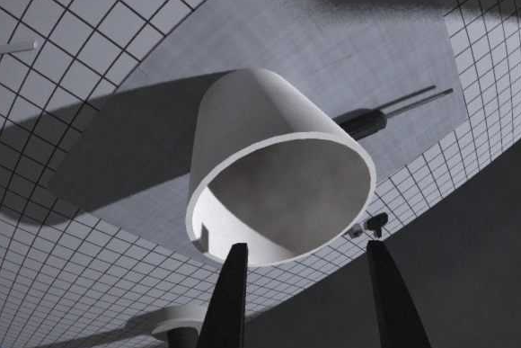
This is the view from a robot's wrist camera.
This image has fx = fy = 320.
The distance from the fingertips to the screwdriver at (379, 120) is 122 millimetres.
Measured left/right from the fingertips, the nut at (355, 231) sits 66 millimetres right.
The horizontal offset in the image from the tool tip to the driver bit at (12, 48) is 153 millimetres left.
The axial distance from the jaws to the nut at (355, 231) is 120 millimetres.
The gap from the gripper tips to the key at (377, 223) is around 232 millimetres.
The spot at pixel (129, 337) lies roughly 414 millimetres from the fingertips.
